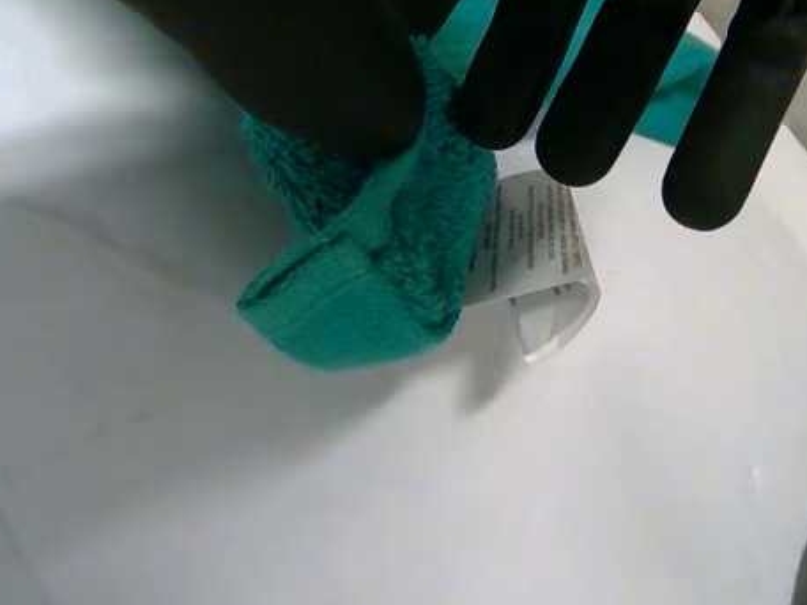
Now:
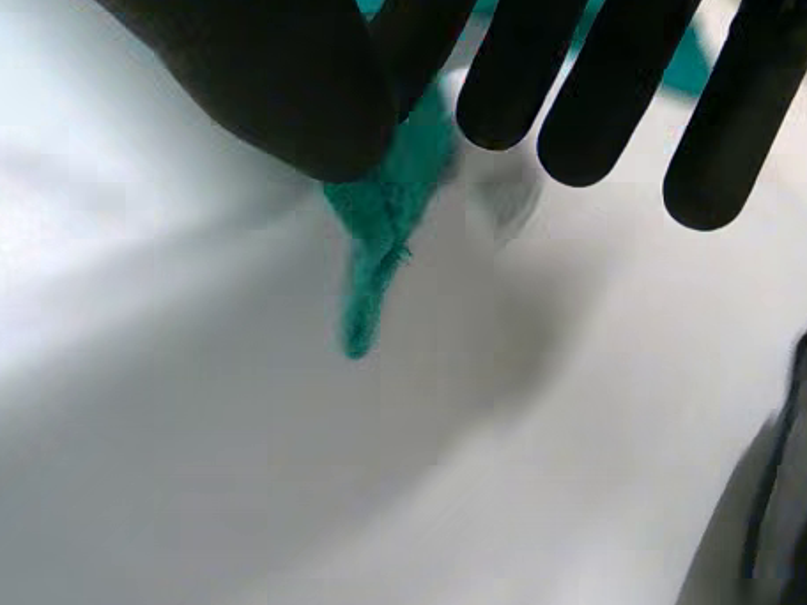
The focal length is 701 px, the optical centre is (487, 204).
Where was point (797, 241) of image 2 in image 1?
[805, 305]
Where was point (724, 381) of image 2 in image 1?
[771, 459]
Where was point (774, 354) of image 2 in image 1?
[806, 428]
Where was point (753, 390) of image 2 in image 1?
[795, 467]
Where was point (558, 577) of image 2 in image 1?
out of view
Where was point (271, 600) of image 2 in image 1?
out of view
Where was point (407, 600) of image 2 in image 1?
out of view
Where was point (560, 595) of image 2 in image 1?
out of view
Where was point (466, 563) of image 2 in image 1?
out of view
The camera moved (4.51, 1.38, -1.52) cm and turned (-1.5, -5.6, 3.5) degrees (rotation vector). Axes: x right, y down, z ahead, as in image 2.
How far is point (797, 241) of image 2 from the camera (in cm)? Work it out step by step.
Match in image 1: (805, 305)
Lens distortion: small
Without the rotation = (805, 305) rotated by (1.5, 5.6, -3.5) degrees = (896, 268)
Shift in x = 896 - 797 = 99 px
Pixels from centre = 896 - 487 = 409 px
Depth = (focal length * move right - pixels from centre * move ahead) / shift = (701 * 4.51 - 409 * (-1.52)) / 99 = (3161.51 - (-621.68)) / 99 = 3783.19 / 99 = 38.2 cm
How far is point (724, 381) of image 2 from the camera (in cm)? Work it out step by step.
Match in image 1: (771, 459)
Lens distortion: small
Without the rotation = (771, 459) rotated by (1.5, 5.6, -3.5) degrees = (867, 429)
Shift in x = 867 - 724 = 143 px
Pixels from centre = 867 - 487 = 380 px
Depth = (focal length * move right - pixels from centre * move ahead) / shift = (701 * 4.51 - 380 * (-1.52)) / 143 = (3161.51 - (-577.6)) / 143 = 3739.11 / 143 = 26.1 cm
